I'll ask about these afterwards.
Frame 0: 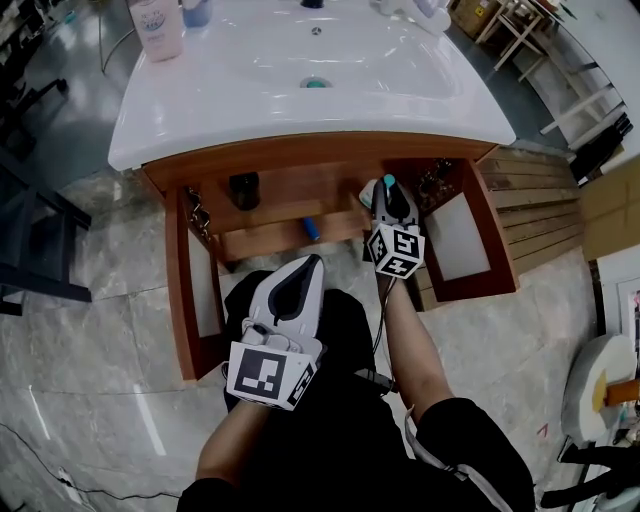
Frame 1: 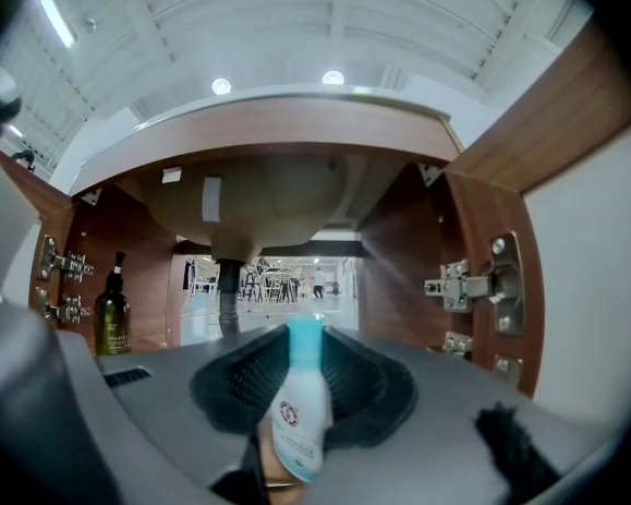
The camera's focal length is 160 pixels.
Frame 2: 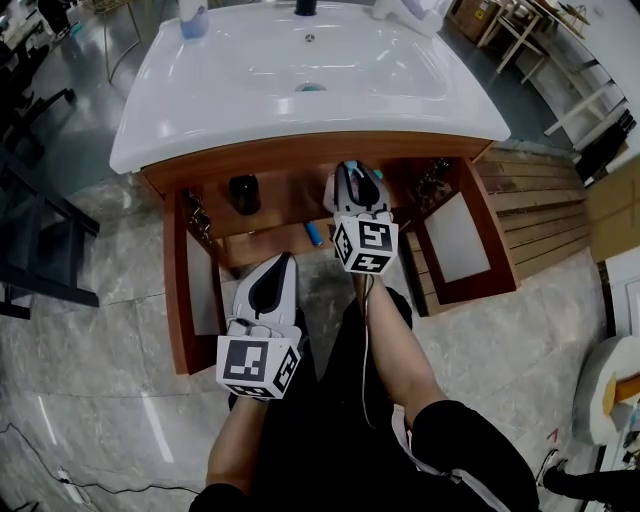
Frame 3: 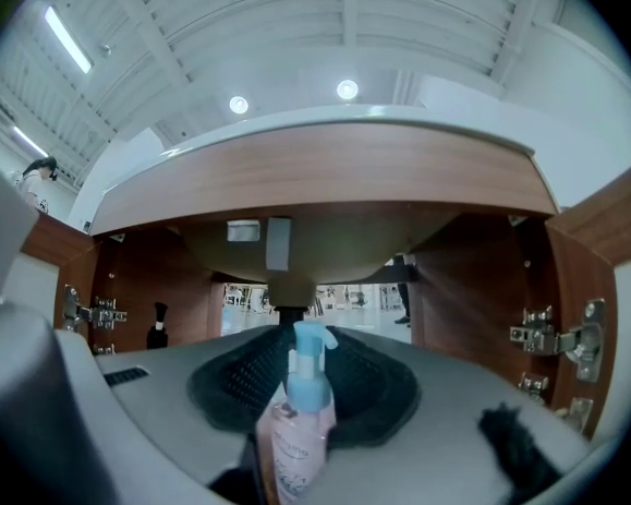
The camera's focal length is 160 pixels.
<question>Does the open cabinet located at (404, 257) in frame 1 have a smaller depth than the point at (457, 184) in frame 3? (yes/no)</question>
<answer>No.</answer>
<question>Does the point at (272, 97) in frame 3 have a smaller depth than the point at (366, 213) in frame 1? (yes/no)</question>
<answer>No.</answer>
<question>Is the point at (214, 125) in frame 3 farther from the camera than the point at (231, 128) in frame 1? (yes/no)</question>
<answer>Yes.</answer>
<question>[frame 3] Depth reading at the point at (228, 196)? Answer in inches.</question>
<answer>Approx. 3.4 inches.</answer>
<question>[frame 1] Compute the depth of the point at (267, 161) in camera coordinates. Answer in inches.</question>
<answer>Approx. 6.7 inches.</answer>
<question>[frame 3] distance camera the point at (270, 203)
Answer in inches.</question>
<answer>Approx. 3.2 inches.</answer>
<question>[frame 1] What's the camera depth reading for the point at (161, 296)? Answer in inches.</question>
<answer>Approx. 13.3 inches.</answer>
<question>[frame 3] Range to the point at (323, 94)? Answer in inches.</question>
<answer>Approx. 133.9 inches.</answer>
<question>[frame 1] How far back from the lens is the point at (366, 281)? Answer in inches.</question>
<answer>Approx. 15.3 inches.</answer>
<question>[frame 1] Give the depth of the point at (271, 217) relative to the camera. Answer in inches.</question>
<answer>Approx. 8.4 inches.</answer>
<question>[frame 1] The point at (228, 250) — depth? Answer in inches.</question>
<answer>Approx. 9.3 inches.</answer>
